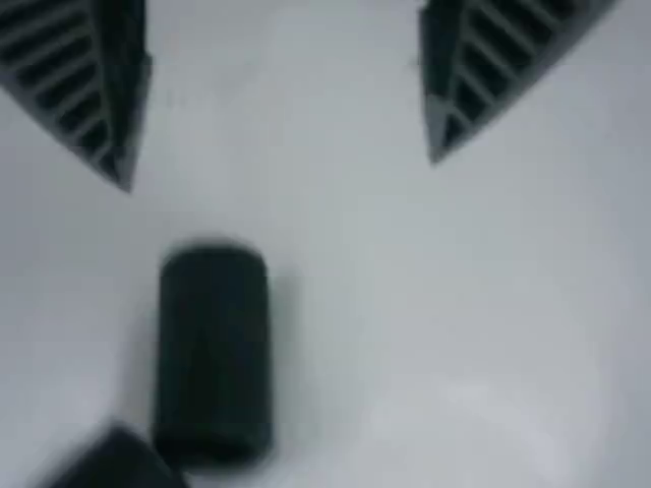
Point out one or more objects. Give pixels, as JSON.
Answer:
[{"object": "black sleeve", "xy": [215, 351]}]

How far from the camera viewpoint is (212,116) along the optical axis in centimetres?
15.8
